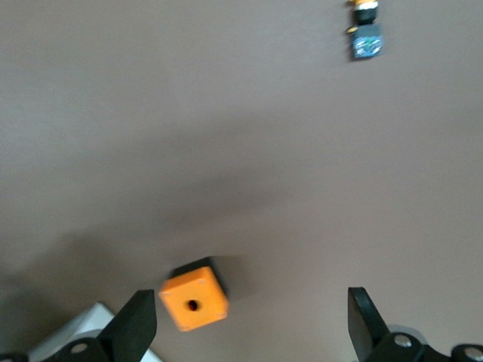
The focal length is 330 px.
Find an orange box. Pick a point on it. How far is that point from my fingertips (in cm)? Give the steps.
Where the fingertips would meet: pixel (251, 294), depth: about 16.4 cm
Orange box: pixel (192, 296), depth: about 48.7 cm
Ahead = object depth - fingertip depth = 48.7 - 16.4 = 32.3 cm
Right of the fingertips: about -10.9 cm
Down from the fingertips: about 12.1 cm
Distance = sqrt(ahead^2 + right^2 + down^2) = sqrt(32.3^2 + (-10.9)^2 + 12.1^2) = 36.2 cm
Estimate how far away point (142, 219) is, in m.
0.518
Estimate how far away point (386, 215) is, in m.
0.528
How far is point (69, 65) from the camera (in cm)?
45.1
